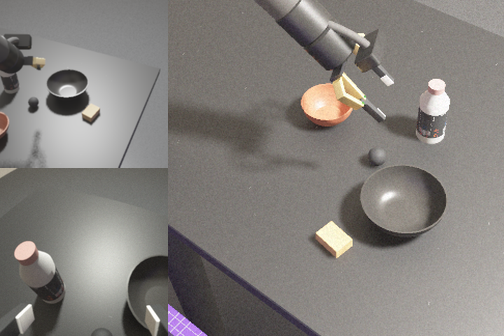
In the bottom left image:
Work out how much the end effector should move sideways and vertically to point at the bottle. [mm]
Left: 71 millimeters / up: 10 millimeters
Relative to the gripper, how far over to the left or right is the bowl, in mm?
Right: 138 millimeters
How far forward, along the gripper's axis, is the bottle from the tips of the jaws, in mm?
81 millimeters
In the direction the gripper is pointing, how far off is the bowl, in mm?
159 millimeters
